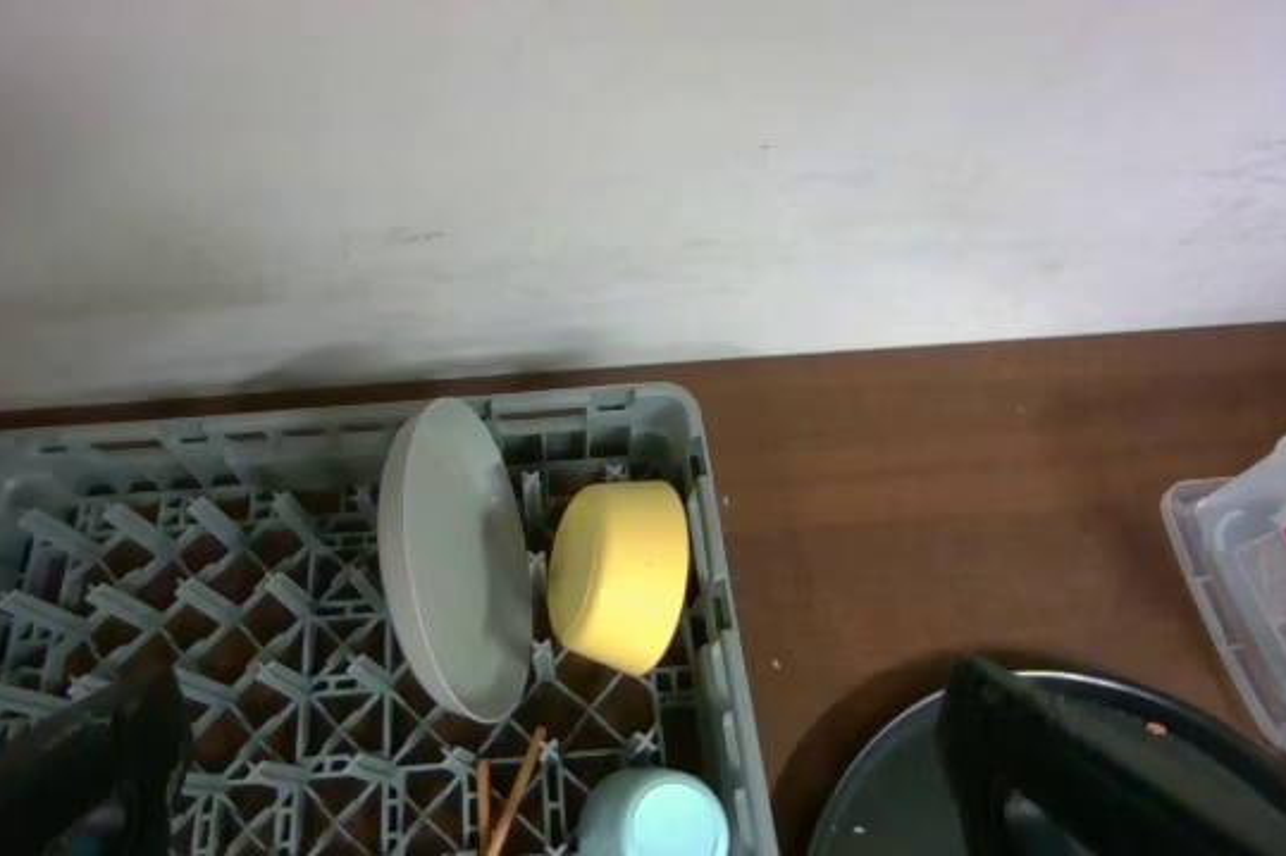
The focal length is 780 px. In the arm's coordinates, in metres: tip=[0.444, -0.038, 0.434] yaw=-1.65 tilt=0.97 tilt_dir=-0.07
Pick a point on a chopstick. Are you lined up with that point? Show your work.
Chopstick: at (538, 737)
Going straight down, the gripper lands at: (570, 829)
Offset right in the image ≈ -0.021 m
Offset up in the image ≈ 0.051 m
Image right, in the arm's axes = (cos(yaw), sin(yaw)) = (cos(-1.65), sin(-1.65)) = (-0.079, -0.997)
Image up, in the arm's axes = (-sin(yaw), cos(yaw)) = (0.997, -0.079)
Move = offset right · image right + offset up · image up = -0.021 · (-0.079, -0.997) + 0.051 · (0.997, -0.079) = (0.053, 0.017) m
New position = tip + move = (0.444, -0.038) + (0.053, 0.017) = (0.497, -0.021) m
Length of the move = √(0.053² + 0.017²) = 0.056 m
Lined up (within 0.02 m)? 0.056 ≥ 0.02, so no
